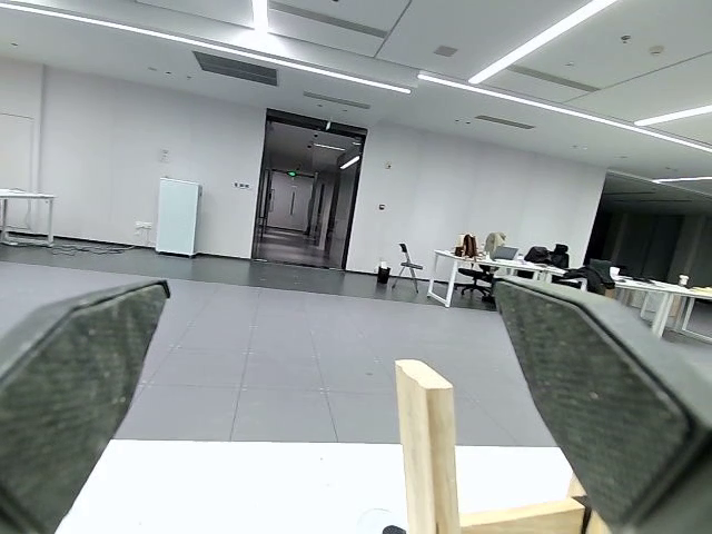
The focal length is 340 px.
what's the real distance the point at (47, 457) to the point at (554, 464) Approximately 630 mm
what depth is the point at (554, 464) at Approximately 510 mm
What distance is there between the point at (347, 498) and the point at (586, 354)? Approximately 413 mm
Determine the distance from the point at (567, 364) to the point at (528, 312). Approximately 15 mm
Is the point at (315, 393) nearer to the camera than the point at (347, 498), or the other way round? The point at (347, 498)
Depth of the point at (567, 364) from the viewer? Approximately 67 mm
